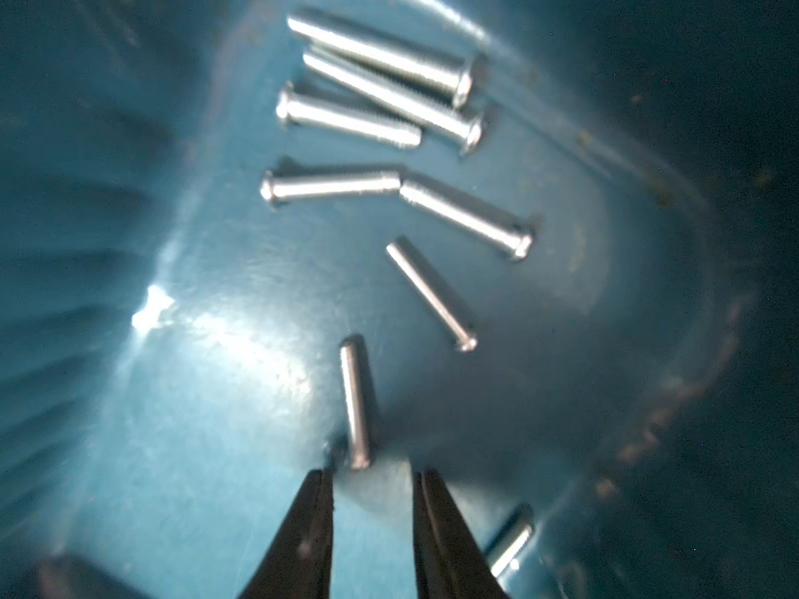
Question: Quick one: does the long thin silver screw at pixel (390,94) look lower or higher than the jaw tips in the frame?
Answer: In the frame, the long thin silver screw at pixel (390,94) appears higher than the jaw tips.

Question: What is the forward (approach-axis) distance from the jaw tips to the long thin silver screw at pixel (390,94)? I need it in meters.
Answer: I'd say 0.026 m.

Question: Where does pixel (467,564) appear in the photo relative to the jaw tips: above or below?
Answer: Pixel (467,564) appears below the jaw tips in the photo.

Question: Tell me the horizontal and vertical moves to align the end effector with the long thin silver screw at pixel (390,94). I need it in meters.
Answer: Needs 0.001 m to the right and 0.093 m up to point at the long thin silver screw at pixel (390,94).

